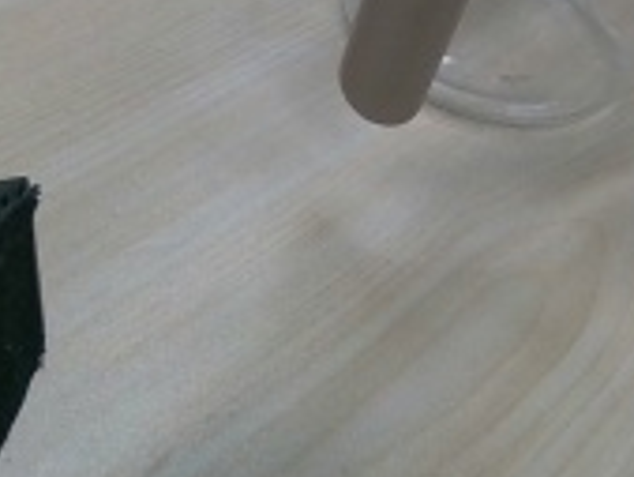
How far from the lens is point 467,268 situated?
17.0 cm

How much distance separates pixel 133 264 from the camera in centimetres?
15.6

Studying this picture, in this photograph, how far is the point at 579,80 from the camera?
0.611 ft

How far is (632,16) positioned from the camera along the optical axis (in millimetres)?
174

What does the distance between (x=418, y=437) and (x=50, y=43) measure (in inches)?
4.65

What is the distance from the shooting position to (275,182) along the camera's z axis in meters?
0.173

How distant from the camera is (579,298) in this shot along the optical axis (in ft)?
0.559

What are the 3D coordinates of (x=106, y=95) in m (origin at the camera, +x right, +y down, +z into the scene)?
(-0.047, -0.032, 0.178)

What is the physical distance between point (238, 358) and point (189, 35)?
85 millimetres

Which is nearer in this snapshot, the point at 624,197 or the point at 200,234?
the point at 200,234

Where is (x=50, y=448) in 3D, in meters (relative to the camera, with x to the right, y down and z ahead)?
(-0.043, 0.034, 0.134)

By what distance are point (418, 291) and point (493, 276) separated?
17 millimetres

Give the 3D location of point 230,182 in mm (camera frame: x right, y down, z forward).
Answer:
(-18, -12, 171)

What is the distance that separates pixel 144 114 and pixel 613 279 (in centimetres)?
10.6

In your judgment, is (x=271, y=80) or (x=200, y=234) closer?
(x=200, y=234)

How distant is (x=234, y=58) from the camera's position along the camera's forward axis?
0.192 meters

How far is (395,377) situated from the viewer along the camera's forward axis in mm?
153

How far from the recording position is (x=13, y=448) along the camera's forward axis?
0.436 ft

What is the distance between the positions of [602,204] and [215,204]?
0.087 metres

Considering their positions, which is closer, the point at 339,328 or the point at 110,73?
the point at 339,328

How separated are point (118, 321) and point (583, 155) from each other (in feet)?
0.376
